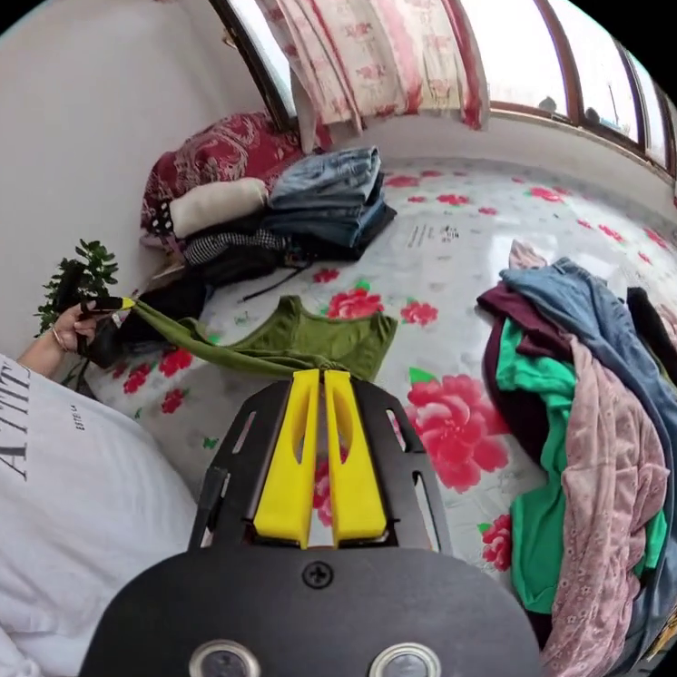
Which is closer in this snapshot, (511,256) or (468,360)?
(468,360)

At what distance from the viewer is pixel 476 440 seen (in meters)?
0.395

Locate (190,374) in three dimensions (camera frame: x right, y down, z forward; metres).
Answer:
(-0.452, 0.100, 0.687)

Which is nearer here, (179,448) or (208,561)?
(208,561)

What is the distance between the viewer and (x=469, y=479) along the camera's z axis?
354 millimetres

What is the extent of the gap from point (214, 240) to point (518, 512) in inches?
44.56

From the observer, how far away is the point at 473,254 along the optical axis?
77.1 centimetres

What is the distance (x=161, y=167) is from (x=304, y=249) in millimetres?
1217

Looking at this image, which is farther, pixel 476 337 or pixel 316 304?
pixel 316 304

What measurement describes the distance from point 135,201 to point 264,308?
1.341 metres

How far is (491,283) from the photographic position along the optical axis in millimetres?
661

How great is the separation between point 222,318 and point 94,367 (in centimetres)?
89.8

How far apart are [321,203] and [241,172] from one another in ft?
2.665

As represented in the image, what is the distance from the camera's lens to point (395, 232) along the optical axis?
37.95 inches

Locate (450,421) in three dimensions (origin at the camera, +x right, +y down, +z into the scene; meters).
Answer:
(0.211, 0.146, 0.433)

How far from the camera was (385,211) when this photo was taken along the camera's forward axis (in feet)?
3.194

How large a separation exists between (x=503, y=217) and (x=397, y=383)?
0.943 m

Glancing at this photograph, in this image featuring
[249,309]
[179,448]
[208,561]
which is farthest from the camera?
[249,309]

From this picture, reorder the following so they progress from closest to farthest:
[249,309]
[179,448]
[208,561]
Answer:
1. [208,561]
2. [179,448]
3. [249,309]

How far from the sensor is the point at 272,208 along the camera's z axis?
2.656ft

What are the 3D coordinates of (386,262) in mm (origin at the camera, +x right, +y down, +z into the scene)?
(160, -251, 831)

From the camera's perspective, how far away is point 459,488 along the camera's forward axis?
1.143 feet

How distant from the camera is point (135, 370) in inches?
31.20
